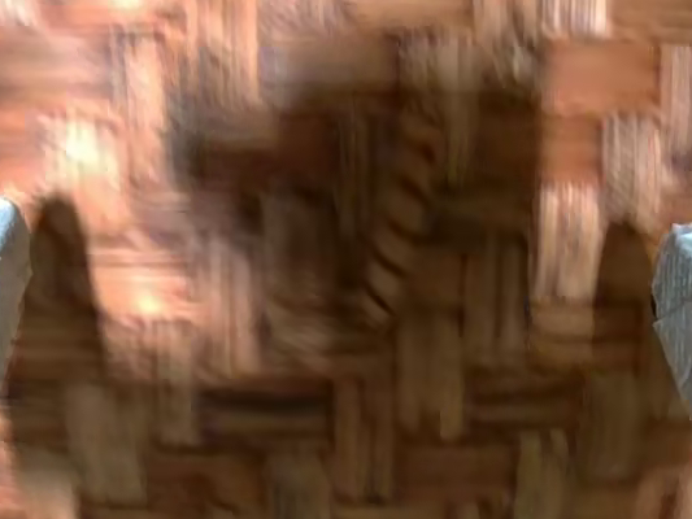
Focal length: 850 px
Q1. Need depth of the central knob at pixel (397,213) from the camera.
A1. 15.8 cm

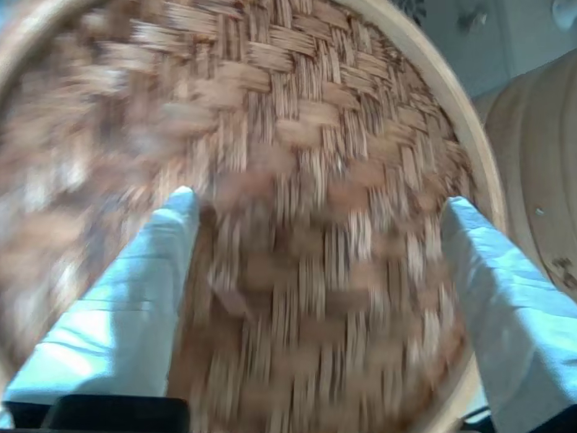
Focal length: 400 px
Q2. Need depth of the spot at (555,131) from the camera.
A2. 28.0 cm

